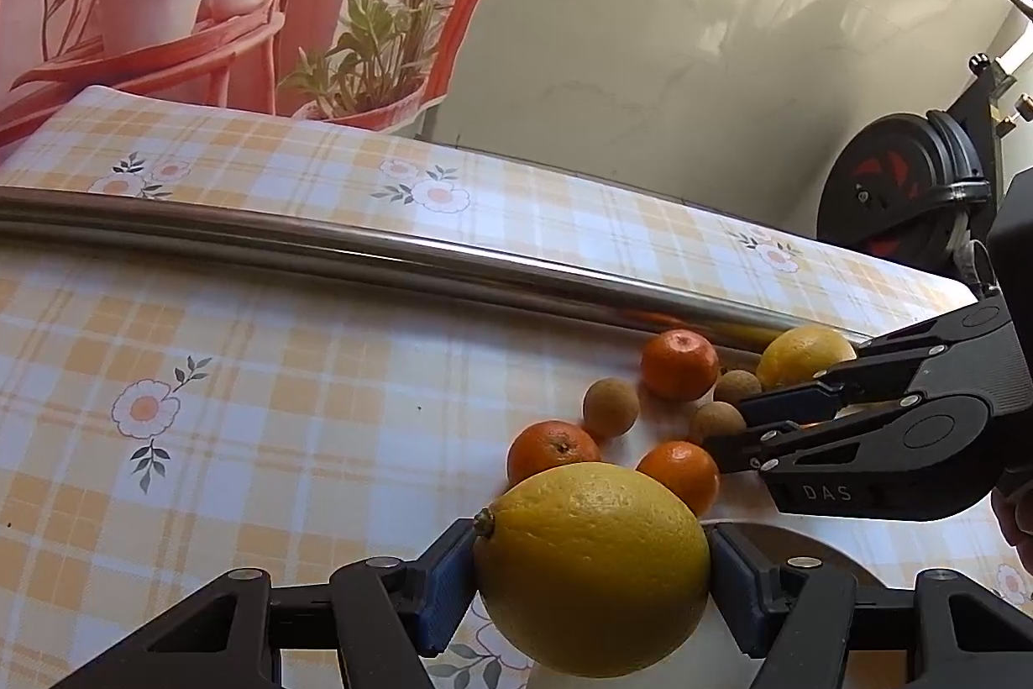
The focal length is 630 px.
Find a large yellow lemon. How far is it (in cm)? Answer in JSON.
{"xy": [593, 570], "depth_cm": 12.0}
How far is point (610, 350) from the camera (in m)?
0.339
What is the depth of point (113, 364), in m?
0.221
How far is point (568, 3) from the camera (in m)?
1.164
